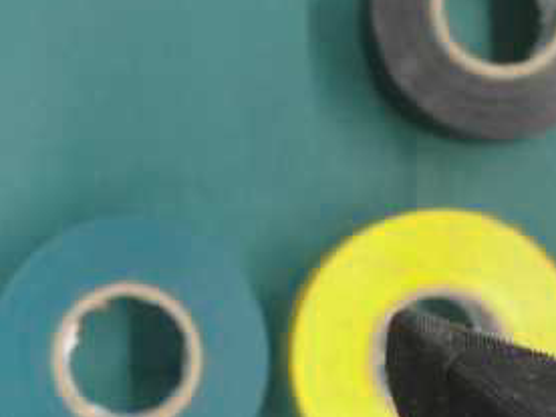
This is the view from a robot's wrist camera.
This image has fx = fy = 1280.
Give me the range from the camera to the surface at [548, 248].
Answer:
364 mm.
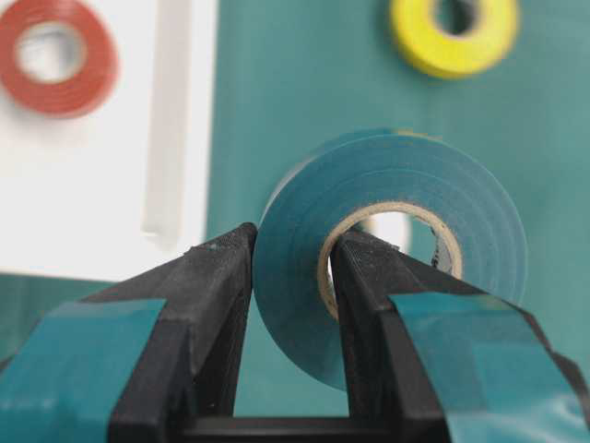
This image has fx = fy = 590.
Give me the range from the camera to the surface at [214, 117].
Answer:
384 mm.
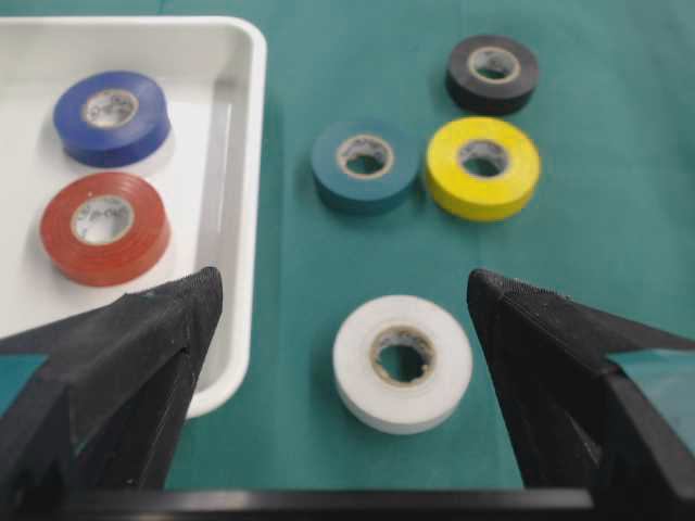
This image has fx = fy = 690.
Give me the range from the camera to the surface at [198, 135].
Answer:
499 mm.
